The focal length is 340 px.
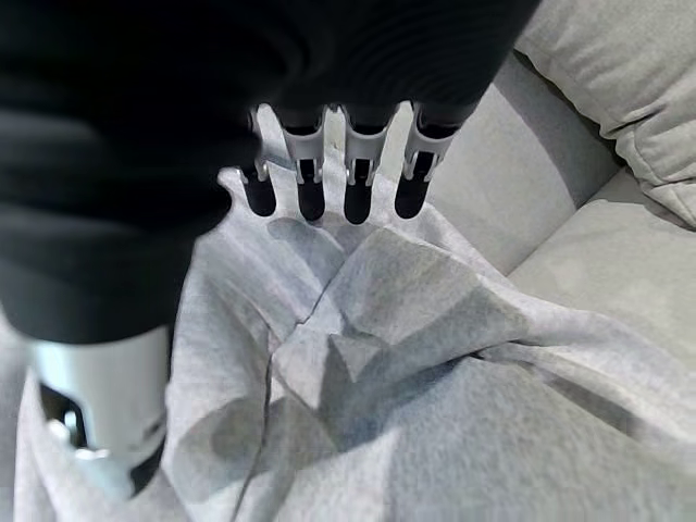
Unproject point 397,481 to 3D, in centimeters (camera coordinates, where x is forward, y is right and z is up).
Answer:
(11.6, 2.2, -6.8)

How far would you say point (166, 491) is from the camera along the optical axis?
0.11 meters

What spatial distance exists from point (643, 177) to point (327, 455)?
433mm

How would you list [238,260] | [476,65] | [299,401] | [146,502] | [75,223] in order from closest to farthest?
1. [75,223]
2. [476,65]
3. [146,502]
4. [299,401]
5. [238,260]

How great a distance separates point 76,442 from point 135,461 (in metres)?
0.01

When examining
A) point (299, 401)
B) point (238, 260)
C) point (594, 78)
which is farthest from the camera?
point (594, 78)

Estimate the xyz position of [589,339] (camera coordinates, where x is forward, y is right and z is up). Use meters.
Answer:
(0.159, 0.120, -0.029)

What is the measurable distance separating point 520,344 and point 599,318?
0.04 meters

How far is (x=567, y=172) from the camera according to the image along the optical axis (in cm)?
44.0

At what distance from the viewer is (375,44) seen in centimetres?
6.1

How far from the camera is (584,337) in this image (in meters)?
0.16

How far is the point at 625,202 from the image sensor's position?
39.1 centimetres

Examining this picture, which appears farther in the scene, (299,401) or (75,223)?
(299,401)

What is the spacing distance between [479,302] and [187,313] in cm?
12.6

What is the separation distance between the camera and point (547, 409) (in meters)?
0.12

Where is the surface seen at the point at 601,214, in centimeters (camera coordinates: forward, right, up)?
(40.4, 31.7, 7.4)

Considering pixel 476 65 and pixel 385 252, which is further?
pixel 385 252

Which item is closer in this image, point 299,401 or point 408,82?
point 408,82

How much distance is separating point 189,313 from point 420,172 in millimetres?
111

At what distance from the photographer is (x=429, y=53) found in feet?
0.21

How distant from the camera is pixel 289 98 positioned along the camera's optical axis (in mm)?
76

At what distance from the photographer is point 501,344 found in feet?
0.50

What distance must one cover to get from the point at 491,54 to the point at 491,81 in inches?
0.47
